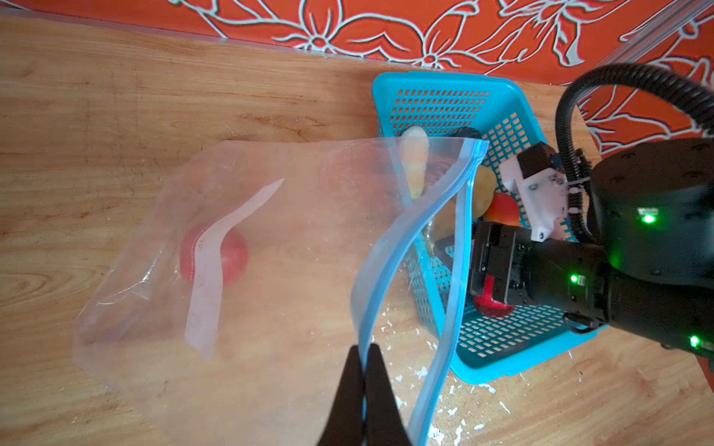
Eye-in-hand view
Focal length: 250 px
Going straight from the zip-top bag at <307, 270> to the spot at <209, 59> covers 34.4 cm.
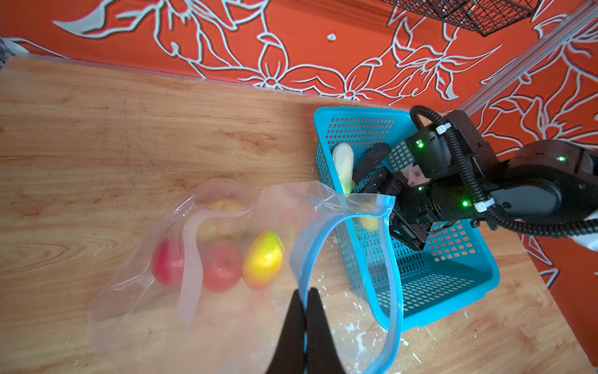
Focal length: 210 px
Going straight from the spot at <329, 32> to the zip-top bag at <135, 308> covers 57.5 cm.
